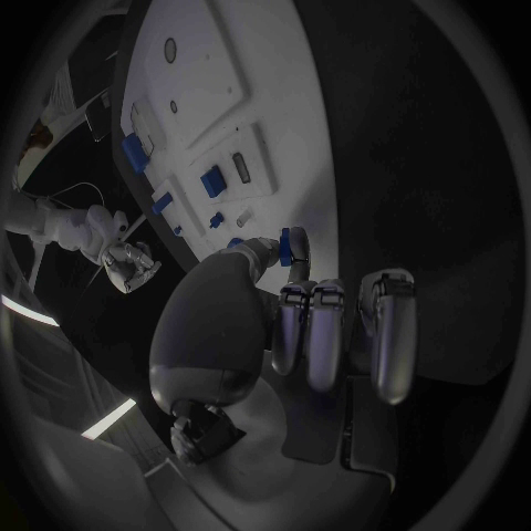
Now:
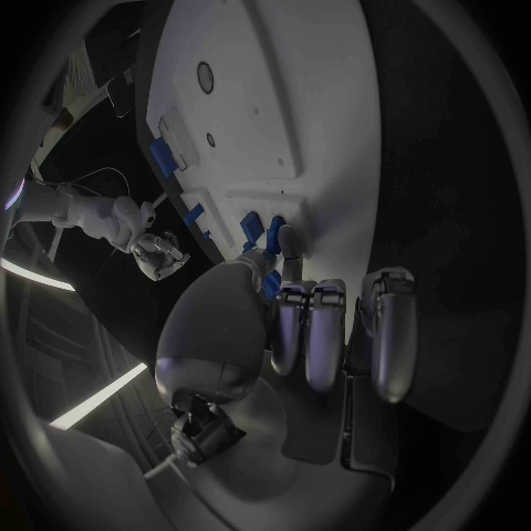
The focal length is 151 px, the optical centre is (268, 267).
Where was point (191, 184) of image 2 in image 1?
[160, 176]
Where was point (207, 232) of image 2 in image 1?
[178, 228]
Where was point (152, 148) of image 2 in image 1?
[123, 144]
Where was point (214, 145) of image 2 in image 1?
[176, 111]
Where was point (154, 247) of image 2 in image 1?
[124, 255]
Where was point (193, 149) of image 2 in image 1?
[160, 131]
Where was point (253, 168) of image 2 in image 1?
[209, 112]
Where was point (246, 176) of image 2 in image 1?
[203, 126]
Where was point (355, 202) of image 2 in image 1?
[301, 100]
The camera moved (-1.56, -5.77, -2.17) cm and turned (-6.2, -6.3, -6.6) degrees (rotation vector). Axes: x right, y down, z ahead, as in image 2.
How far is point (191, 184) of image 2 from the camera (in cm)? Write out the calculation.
Same point in image 1: (160, 176)
Lens distortion: too large to triangulate
Estimated depth ≈ 25.1 cm
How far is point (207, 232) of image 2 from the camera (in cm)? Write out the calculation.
Same point in image 1: (178, 228)
Lens distortion: too large to triangulate
Estimated depth ≈ 31.3 cm
